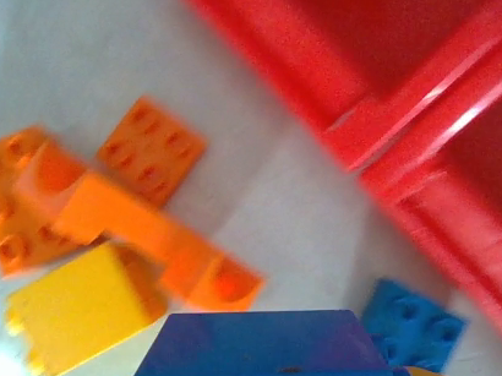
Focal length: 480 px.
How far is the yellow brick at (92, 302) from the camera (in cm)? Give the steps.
True span ≈ 4.4 cm
Opposite edges: (27, 339), (149, 272)
Apparent span = sqrt((149 - 27)^2 + (339 - 272)^2) = 139 px
Distance = focal length * true span / apparent span = 480 * 4.4 / 139 = 15.2 cm
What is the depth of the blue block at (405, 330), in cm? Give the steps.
True span ≈ 3.3 cm
Opposite edges: (365, 309), (449, 353)
Apparent span = sqrt((449 - 365)^2 + (353 - 309)^2) = 95 px
Distance = focal length * true span / apparent span = 480 * 3.3 / 95 = 16.7 cm
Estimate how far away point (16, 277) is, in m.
0.19
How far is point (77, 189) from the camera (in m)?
0.14
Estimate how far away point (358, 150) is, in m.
0.16
